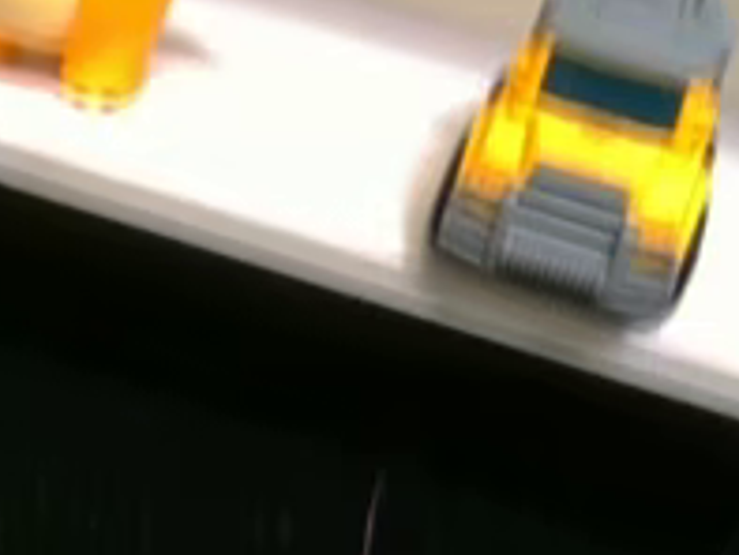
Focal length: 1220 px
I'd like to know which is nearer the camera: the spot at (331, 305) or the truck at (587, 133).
The truck at (587, 133) sits closer.
